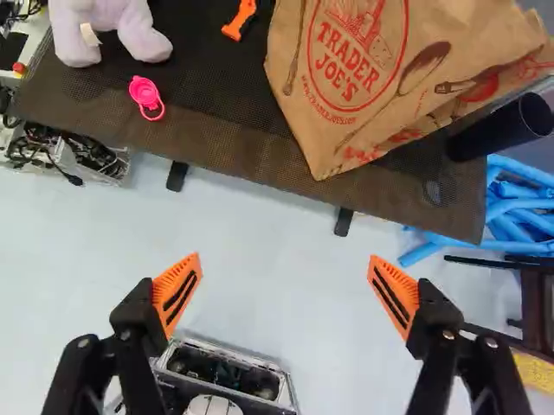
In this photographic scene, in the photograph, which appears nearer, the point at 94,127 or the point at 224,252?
the point at 94,127

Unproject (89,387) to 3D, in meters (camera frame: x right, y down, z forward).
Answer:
(-0.089, 0.078, 0.090)

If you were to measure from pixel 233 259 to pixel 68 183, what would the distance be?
86.5 cm

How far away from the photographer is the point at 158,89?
43.6cm

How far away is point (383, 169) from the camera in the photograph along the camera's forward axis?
1.619ft

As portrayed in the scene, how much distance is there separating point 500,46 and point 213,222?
105.6 cm

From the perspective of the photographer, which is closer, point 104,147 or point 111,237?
point 104,147

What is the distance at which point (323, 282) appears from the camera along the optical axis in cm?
110.1

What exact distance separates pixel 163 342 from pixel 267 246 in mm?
961

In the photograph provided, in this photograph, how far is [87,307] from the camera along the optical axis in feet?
3.042

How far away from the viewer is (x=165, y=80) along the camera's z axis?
44.0cm

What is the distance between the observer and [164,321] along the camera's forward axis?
0.122 m

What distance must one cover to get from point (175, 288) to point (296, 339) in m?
1.088

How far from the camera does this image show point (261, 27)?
0.487 m

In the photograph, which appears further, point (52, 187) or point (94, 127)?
point (52, 187)

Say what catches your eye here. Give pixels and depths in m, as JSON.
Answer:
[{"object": "brown paper bag", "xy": [363, 60], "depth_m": 0.308}, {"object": "black cup", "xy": [497, 130], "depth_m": 0.395}]

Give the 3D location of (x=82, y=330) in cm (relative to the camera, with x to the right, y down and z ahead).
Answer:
(-91.9, 52.4, 91.3)

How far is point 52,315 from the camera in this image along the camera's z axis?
90.2 centimetres
